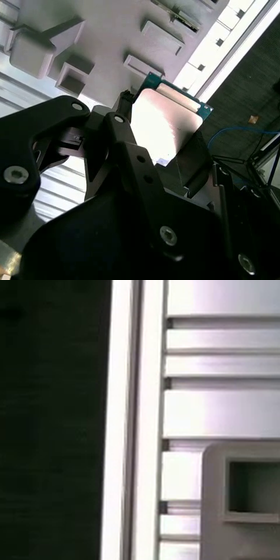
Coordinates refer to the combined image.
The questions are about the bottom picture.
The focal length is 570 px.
which one is more distant pixel 117,403 or pixel 84,345
=> Pixel 84,345.
Can you measure pixel 84,345 to pixel 121,374, in cm?
=> ~92.6 cm.
how far is pixel 158,370 from pixel 28,529 in real life
(Unit: cm)
=> ~95.7 cm.
